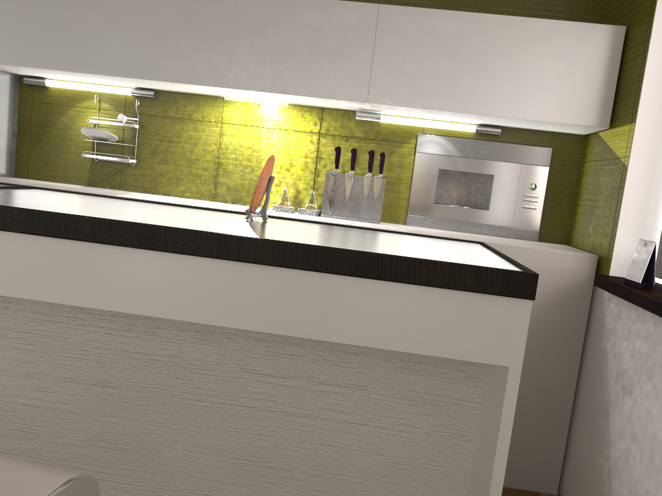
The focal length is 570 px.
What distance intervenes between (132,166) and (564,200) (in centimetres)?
224

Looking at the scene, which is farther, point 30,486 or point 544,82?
point 544,82

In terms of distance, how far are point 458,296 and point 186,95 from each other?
7.47ft

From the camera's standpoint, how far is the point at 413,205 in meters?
2.92

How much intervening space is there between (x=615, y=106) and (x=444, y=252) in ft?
5.23

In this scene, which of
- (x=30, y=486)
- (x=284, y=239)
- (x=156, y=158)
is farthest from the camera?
(x=156, y=158)

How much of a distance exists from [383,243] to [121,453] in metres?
0.86

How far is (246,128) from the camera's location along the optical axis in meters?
2.98

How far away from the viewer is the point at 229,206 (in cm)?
277

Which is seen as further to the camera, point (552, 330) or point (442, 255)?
point (552, 330)

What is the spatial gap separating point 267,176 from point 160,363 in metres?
0.58

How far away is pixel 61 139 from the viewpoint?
10.1 ft

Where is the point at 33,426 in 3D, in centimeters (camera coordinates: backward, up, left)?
(-150, -47, 78)

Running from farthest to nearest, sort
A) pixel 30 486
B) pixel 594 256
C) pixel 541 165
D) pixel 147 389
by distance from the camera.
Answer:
pixel 541 165
pixel 594 256
pixel 147 389
pixel 30 486

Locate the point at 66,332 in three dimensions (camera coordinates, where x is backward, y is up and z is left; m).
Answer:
(-1.46, -0.22, 0.67)

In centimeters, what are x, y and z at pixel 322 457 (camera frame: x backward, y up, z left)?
(-143, -52, 2)

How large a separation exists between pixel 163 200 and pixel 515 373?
1.97 m

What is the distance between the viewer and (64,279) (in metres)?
1.23

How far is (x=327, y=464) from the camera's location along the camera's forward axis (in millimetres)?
1432

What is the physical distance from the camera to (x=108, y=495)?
150 cm

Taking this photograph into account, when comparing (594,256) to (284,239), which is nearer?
(284,239)

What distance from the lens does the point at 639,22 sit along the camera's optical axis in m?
2.35

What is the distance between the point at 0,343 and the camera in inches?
58.4
